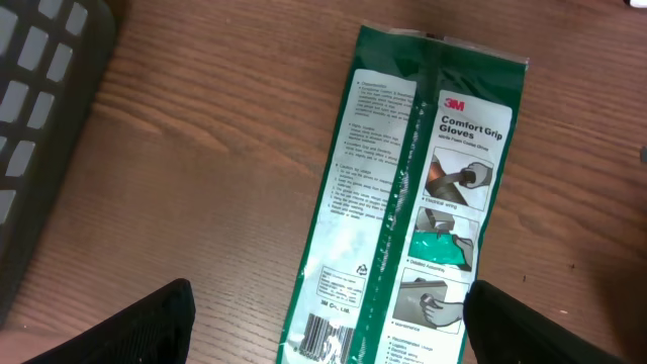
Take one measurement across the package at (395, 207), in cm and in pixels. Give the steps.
True size ~ 12.9 cm
Edges: (320, 190), (485, 229)
Size in the image = sqrt((485 - 320)**2 + (229 - 190)**2) = 170 px
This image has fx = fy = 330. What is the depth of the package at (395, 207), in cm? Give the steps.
Distance from the camera = focal length * true size / size in the image = 330 * 12.9 / 170 = 25.0 cm
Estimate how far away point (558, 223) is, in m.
0.257
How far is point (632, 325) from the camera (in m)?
0.249
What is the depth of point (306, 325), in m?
0.250
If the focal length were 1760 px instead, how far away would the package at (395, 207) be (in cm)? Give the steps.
Distance from the camera = focal length * true size / size in the image = 1760 * 12.9 / 170 = 133.6 cm
